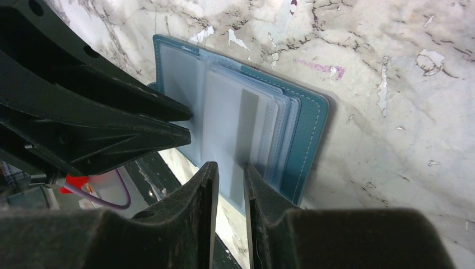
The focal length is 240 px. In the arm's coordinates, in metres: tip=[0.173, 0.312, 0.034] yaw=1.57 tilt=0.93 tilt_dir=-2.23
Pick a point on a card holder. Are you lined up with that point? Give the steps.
Card holder: at (266, 134)
Going straight down, the gripper lands at: (255, 155)
Offset right in the picture ~ 0.015 m
Offset up in the picture ~ 0.021 m
Picture right, in the arm's axes = (cos(yaw), sin(yaw)) = (cos(1.57), sin(1.57)) = (0.001, 1.000)
Picture up, in the arm's axes = (-sin(yaw), cos(yaw)) = (-1.000, 0.001)
Move = offset right * picture right + offset up * picture up = 0.015 * (0.001, 1.000) + 0.021 * (-1.000, 0.001) = (-0.021, 0.015) m
Goal = tip + move = (0.173, 0.312) + (-0.021, 0.015) = (0.152, 0.327) m
Length of the move = sqrt((-0.021)**2 + 0.015**2) = 0.026 m
Lined up (within 0.02 m)? 0.026 >= 0.02, so no
